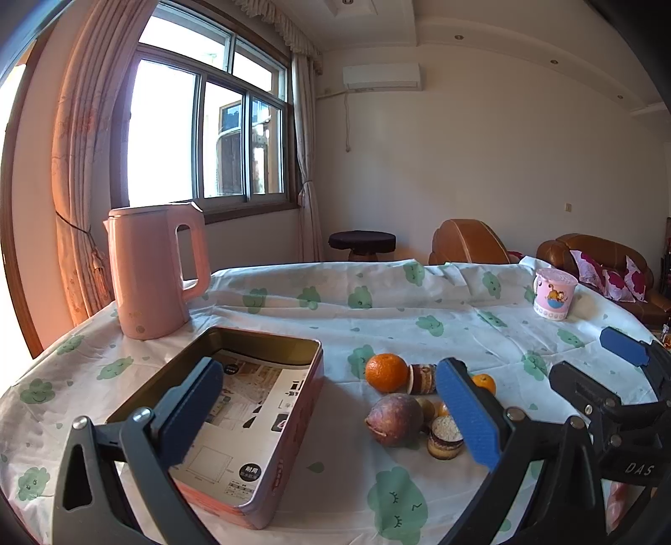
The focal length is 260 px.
> Tell me the distance between the camera and point (x=274, y=141).
[1] 3.110 meters [2] 2.071 meters [3] 4.670 meters
[2] 2.071 meters
> Range to point (x=324, y=487)?
[1] 0.092 meters [2] 0.251 meters [3] 0.152 meters [4] 0.056 meters
[3] 0.152 meters
> distance point (x=350, y=84) and point (x=254, y=428)
[1] 2.879 meters [2] 11.030 meters [3] 5.635 meters [4] 1.471 meters
[1] 2.879 meters
> Tell me the distance between the camera and point (x=525, y=394).
[1] 0.453 meters [2] 0.213 meters [3] 0.963 meters
[2] 0.213 meters
> am i right that point (x=254, y=428) is further from camera than point (x=456, y=489)
[1] No [2] Yes
[2] Yes
> What's farther from the viewpoint: point (x=350, y=84) or point (x=473, y=478)?
[1] point (x=473, y=478) [2] point (x=350, y=84)
[2] point (x=350, y=84)
> What is the distance between point (x=274, y=141) and point (x=473, y=478), measured point to point?
[1] 4.776 meters [2] 2.524 meters [3] 9.037 meters
[2] 2.524 meters
